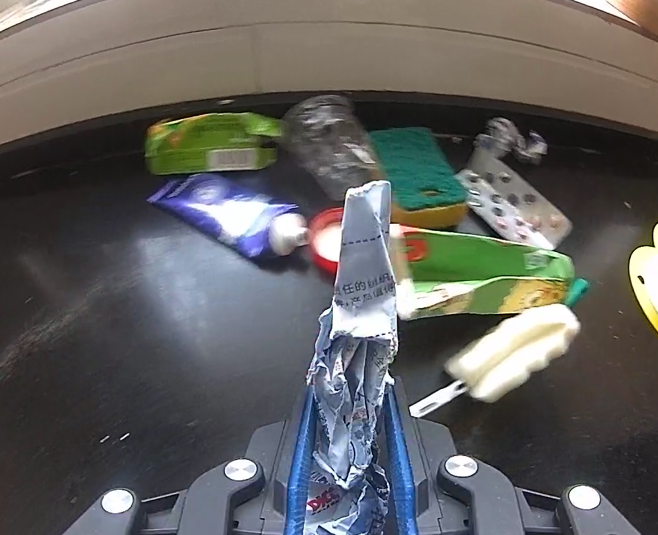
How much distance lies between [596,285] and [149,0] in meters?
0.448

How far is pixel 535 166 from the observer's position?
0.372 metres

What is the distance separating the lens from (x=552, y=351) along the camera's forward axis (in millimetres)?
211

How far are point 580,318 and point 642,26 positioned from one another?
1.031 ft

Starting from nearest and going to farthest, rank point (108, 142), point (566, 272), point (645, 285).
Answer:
point (645, 285) < point (566, 272) < point (108, 142)

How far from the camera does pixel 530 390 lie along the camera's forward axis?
0.812ft

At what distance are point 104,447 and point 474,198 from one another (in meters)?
0.352

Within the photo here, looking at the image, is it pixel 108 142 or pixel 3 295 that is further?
pixel 108 142

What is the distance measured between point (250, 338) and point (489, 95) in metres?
0.326

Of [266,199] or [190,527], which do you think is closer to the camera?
[190,527]

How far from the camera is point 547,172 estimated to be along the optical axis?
369 millimetres

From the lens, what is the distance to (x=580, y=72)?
32.5 centimetres

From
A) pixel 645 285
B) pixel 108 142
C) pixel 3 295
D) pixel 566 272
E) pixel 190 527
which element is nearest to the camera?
pixel 190 527

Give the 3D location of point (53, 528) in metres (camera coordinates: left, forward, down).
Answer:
(0.190, 0.182, 0.172)

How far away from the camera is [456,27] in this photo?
29.9 centimetres

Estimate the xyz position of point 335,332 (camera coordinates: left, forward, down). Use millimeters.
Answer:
(-1, 95, 15)

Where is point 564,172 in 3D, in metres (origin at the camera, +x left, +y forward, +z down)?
(-0.250, 0.371, -0.105)

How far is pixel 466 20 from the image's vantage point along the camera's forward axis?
0.291m

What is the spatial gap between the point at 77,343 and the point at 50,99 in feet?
0.813

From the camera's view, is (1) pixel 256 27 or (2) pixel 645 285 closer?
(2) pixel 645 285

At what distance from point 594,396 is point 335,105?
308 millimetres

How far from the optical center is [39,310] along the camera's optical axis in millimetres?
271

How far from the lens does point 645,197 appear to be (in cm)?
36.4
